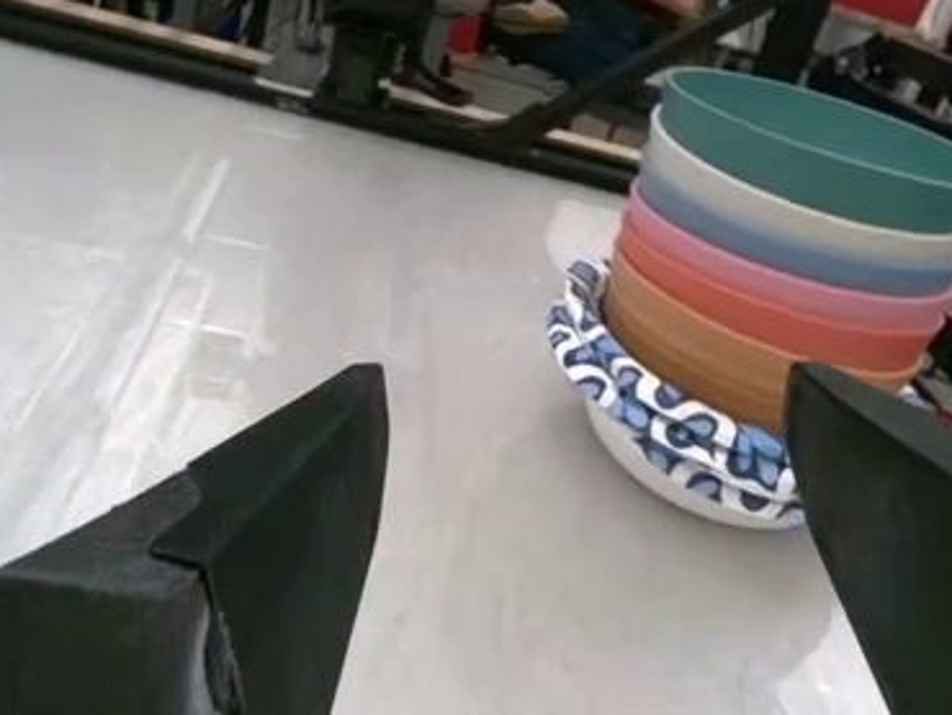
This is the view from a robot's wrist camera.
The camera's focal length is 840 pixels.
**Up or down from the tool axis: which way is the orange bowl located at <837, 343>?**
down

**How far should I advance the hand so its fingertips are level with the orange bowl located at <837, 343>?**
approx. 8.1in

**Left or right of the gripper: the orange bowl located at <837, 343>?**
right

